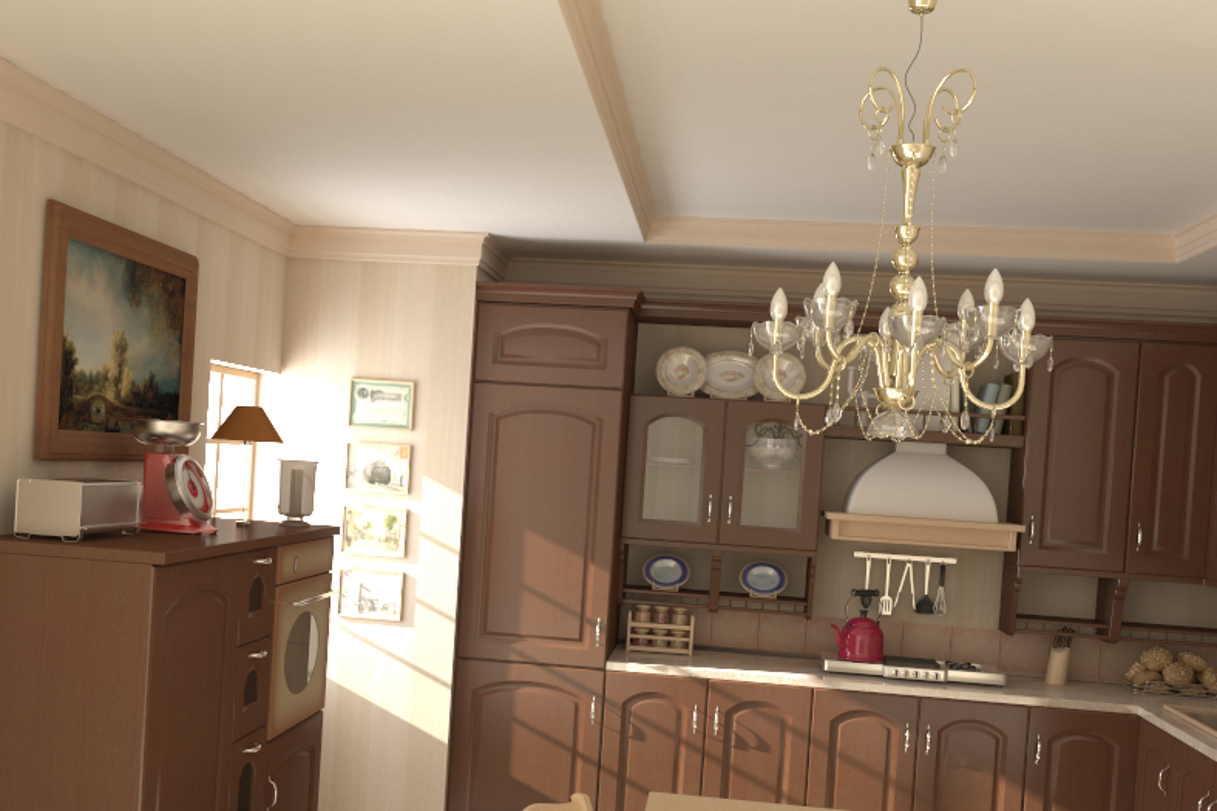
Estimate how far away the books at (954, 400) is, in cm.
569.0
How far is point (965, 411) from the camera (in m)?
5.657
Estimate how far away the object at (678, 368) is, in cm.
577.8
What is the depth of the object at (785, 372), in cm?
572.0
